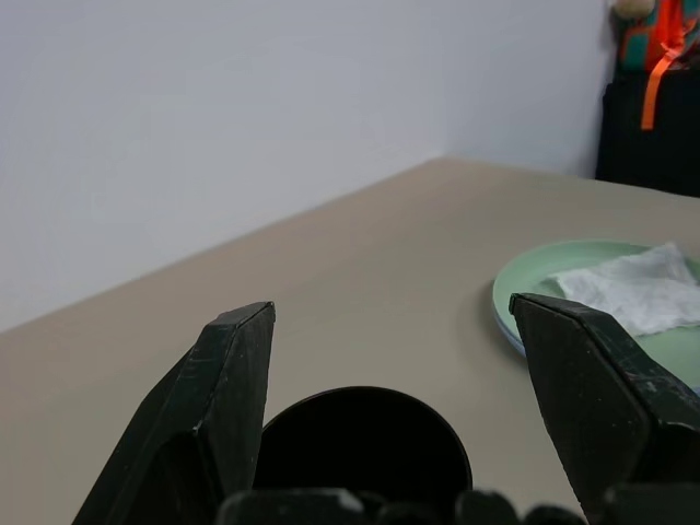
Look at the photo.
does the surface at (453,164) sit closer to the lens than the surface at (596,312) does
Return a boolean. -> False
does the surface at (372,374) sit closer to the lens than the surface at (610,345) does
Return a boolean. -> False
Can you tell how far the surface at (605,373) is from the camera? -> 6.8cm
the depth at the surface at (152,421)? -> 6.1cm
